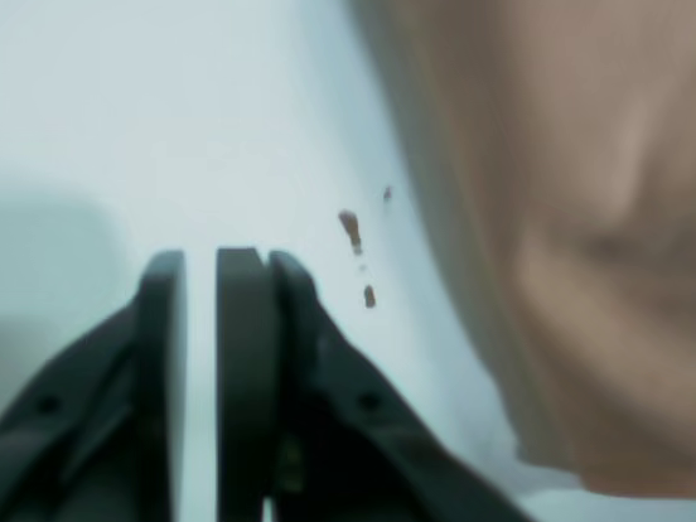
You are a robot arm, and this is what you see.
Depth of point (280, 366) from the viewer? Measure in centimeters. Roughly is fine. approx. 9 cm
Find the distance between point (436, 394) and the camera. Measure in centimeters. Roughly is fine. approx. 17 cm
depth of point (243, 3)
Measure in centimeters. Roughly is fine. approx. 15 cm
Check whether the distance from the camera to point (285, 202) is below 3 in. nope
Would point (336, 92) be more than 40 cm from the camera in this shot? nope
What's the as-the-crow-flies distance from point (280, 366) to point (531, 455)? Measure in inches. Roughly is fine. approx. 5 in
